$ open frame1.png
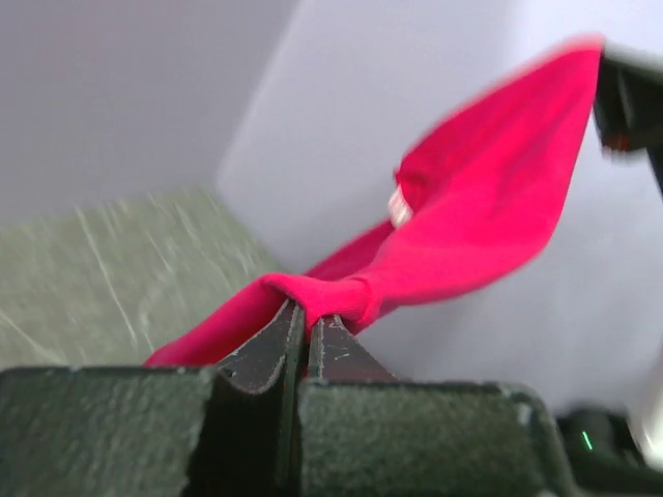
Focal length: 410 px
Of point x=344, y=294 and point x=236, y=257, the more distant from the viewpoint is point x=236, y=257.
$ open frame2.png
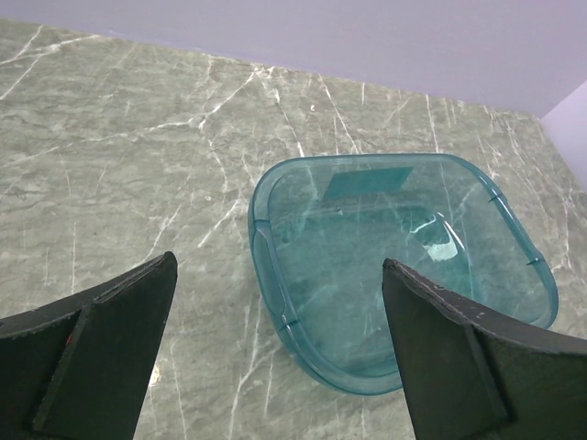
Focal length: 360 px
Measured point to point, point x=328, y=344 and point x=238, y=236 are 158 mm apart.
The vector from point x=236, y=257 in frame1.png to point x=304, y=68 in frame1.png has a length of 448 mm.
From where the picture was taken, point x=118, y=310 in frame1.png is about 697 mm away.
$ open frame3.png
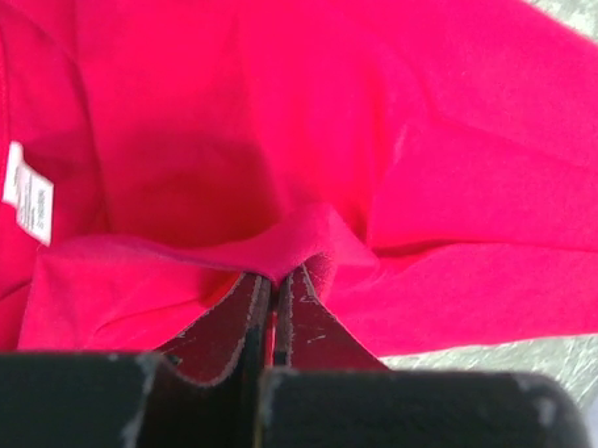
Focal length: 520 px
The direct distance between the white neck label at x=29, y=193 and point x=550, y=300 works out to 474 mm.
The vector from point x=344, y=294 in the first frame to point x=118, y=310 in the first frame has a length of 680 mm.
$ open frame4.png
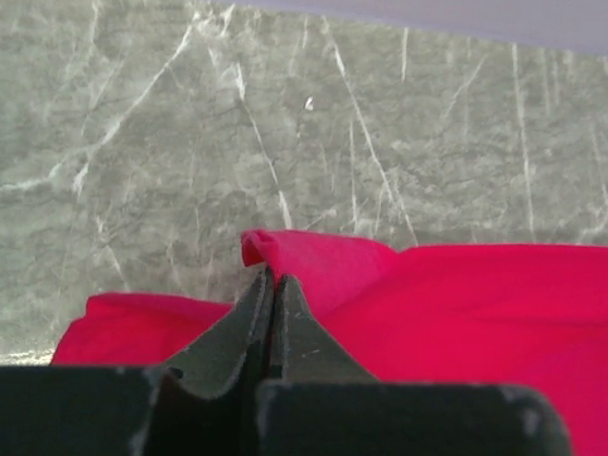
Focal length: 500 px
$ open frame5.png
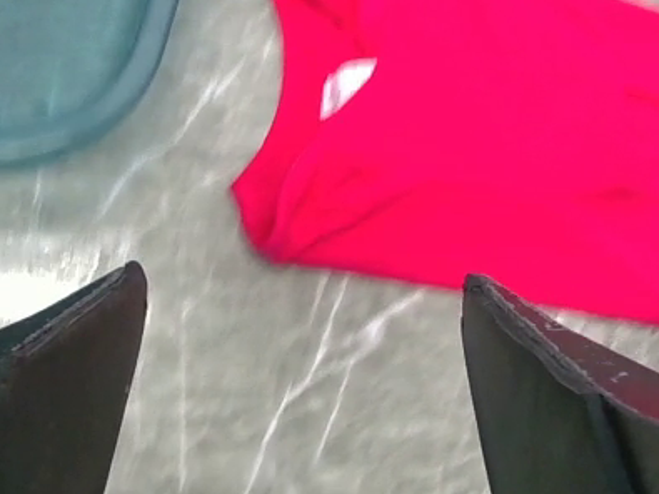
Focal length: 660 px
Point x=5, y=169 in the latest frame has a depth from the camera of 348 mm.
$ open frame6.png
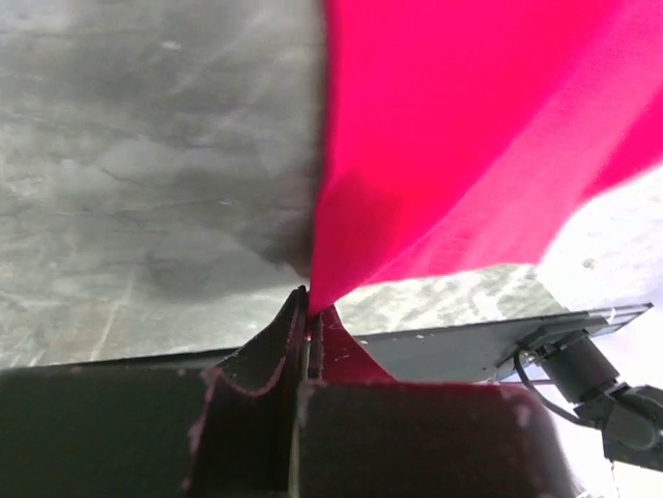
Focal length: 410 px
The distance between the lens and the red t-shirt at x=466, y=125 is 123 mm.
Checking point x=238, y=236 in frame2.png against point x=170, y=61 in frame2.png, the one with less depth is point x=238, y=236 in frame2.png.
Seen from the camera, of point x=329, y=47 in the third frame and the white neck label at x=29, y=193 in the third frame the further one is point x=329, y=47 in the third frame.
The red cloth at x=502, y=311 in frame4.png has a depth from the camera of 409 mm.
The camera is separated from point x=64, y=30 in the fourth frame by 340 mm.
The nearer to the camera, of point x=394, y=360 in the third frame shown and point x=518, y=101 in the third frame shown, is point x=518, y=101 in the third frame shown.
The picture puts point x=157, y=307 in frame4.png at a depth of 316 mm.
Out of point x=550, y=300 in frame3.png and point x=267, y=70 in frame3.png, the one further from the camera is point x=550, y=300 in frame3.png.
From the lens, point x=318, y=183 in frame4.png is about 390 mm away.
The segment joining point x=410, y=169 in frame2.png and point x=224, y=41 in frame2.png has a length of 347 mm.
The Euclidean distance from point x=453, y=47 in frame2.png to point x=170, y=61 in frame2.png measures 492 mm.
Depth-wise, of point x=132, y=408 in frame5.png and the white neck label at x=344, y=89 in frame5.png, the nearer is point x=132, y=408 in frame5.png.
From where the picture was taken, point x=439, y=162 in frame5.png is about 422 mm away.
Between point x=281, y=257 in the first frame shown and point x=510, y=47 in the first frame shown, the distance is 662 mm.
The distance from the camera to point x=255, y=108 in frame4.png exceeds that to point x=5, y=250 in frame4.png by 98 mm.
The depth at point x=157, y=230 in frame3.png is 248 mm.
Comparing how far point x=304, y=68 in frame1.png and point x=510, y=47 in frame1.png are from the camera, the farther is point x=304, y=68 in frame1.png.
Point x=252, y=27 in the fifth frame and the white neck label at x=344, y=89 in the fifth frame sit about 71 mm from each other.
